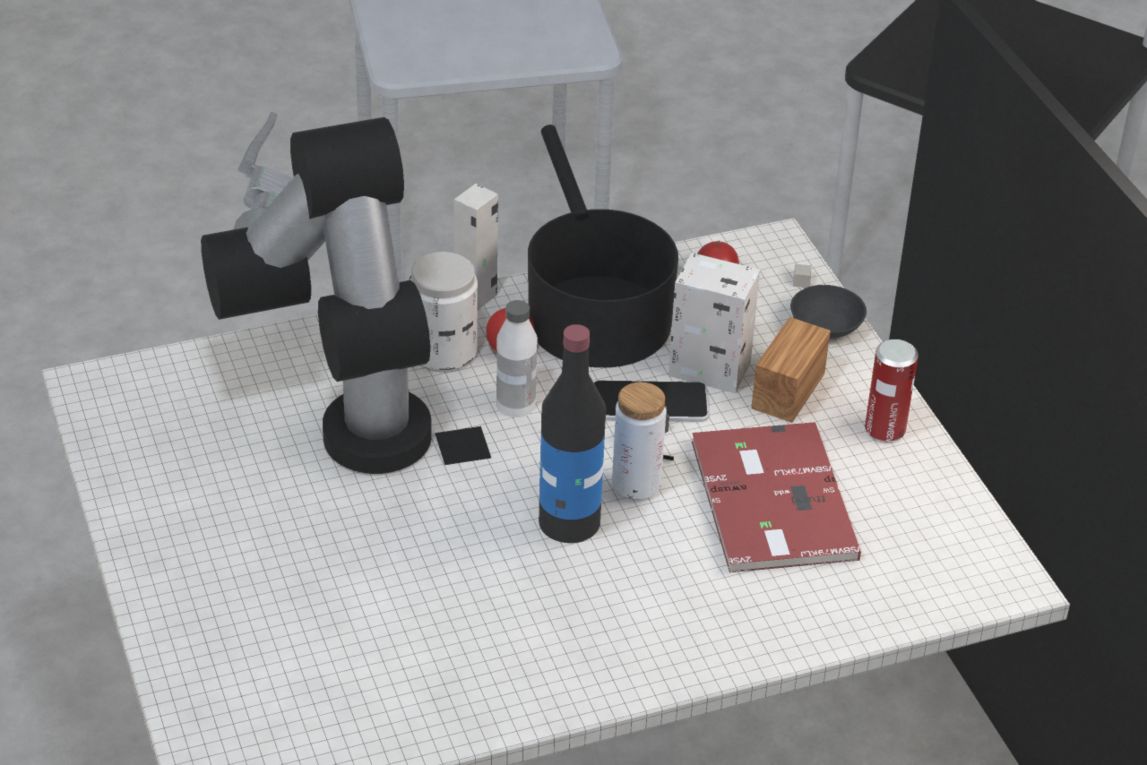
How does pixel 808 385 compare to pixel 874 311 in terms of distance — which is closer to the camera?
pixel 808 385

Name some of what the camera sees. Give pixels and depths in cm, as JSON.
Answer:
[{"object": "tile", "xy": [462, 445], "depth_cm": 300.2}, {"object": "book", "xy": [774, 497], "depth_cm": 292.6}]

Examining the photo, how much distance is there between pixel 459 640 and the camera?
275.0 cm

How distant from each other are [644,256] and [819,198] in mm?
1412

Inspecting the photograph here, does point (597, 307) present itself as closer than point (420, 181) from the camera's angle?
Yes

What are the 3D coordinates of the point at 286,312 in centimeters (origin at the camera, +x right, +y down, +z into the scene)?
(-51.7, -12.7, 426.2)

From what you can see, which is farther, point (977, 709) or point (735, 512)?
point (977, 709)

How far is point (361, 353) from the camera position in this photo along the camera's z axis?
284.2 centimetres

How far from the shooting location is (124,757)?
11.391 ft

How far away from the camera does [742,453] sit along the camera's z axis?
2.985 metres

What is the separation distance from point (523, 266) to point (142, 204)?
744 millimetres

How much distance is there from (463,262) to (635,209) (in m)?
1.493

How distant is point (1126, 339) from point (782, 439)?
1.464 ft

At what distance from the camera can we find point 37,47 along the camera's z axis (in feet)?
16.053

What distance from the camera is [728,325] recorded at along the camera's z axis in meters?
3.028

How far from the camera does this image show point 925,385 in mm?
3548

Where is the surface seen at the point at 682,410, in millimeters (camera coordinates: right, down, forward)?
(141, 36, 3055)

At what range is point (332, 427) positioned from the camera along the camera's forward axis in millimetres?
2971
